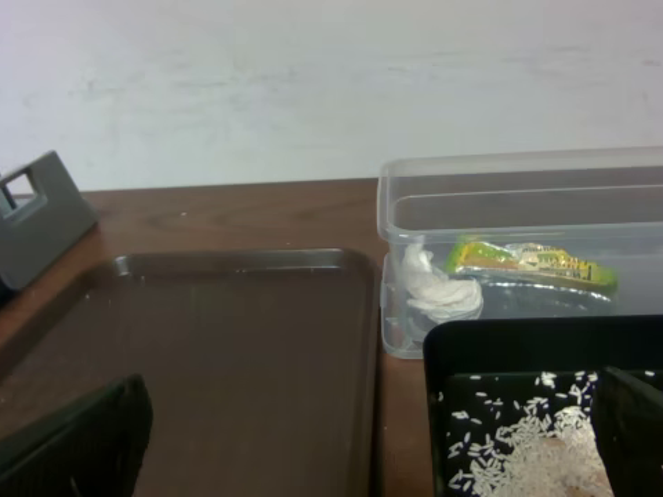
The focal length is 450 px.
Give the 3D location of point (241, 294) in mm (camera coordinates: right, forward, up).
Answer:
(-81, 413, -42)

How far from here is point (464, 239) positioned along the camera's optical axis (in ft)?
1.24

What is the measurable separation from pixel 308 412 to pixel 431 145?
402 mm

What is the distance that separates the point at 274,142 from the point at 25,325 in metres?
0.35

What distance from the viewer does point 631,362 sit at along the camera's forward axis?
11.11 inches

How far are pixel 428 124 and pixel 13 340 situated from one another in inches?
19.21

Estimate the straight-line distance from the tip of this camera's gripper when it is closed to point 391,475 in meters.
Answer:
0.19

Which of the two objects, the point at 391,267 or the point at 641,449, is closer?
the point at 641,449

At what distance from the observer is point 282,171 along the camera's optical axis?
0.63 meters

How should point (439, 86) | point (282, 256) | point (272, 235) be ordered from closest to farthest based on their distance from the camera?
point (282, 256), point (272, 235), point (439, 86)

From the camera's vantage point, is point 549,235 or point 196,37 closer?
point 549,235

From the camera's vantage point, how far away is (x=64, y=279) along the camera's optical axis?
1.573 feet

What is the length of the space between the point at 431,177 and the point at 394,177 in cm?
3.4

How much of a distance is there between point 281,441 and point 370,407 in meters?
0.06

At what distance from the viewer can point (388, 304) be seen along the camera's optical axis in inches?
14.21

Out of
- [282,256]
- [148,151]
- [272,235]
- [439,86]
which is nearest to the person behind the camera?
[282,256]

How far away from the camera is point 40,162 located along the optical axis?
1.691ft

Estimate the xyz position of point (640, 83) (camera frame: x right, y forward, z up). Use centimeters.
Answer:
(36.9, 50.6, 19.7)

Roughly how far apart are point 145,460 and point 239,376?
0.08 m

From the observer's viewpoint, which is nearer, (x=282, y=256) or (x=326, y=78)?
(x=282, y=256)

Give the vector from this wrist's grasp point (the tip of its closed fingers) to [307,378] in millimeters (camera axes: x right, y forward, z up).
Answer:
(-23, 225, -58)

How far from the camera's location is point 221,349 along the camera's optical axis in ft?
1.17

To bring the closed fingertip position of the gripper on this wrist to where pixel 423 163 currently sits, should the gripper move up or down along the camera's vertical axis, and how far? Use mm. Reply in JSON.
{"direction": "up", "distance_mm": 106}

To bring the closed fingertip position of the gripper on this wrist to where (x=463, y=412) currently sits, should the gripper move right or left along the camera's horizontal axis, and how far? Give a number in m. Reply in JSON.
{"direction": "right", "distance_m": 0.077}

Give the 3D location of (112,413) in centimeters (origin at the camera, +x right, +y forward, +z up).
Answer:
(-4.1, 8.6, -3.1)

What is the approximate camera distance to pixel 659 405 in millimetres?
71

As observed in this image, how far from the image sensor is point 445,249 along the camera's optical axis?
1.261ft
